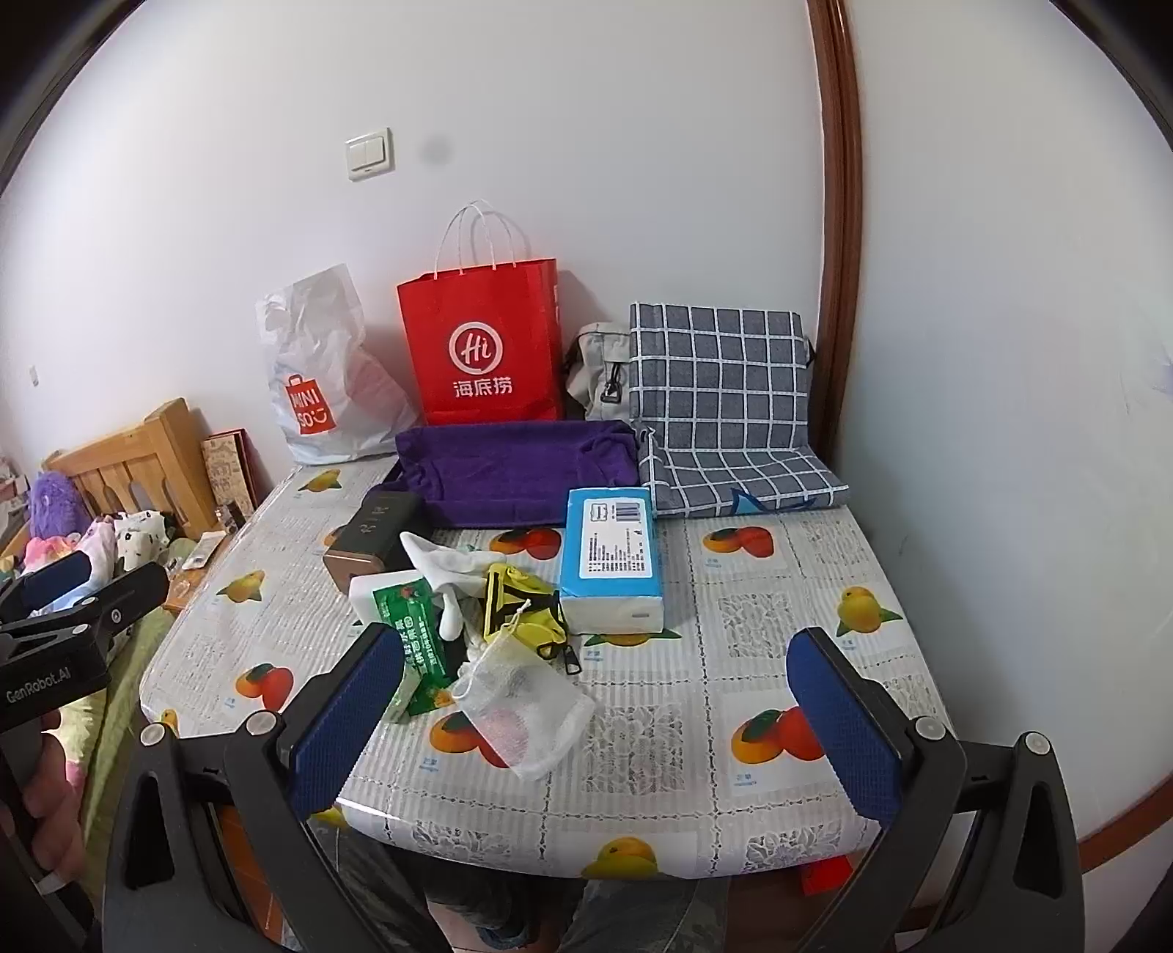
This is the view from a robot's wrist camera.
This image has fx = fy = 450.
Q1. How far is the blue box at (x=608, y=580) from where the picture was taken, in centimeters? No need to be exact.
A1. 39 cm.

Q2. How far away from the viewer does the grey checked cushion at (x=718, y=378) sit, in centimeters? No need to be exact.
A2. 61 cm.

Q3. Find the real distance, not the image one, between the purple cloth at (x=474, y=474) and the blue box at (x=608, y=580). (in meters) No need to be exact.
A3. 0.33 m.

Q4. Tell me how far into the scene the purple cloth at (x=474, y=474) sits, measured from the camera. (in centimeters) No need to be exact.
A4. 64 cm.

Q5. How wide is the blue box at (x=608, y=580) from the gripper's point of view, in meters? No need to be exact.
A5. 0.09 m.

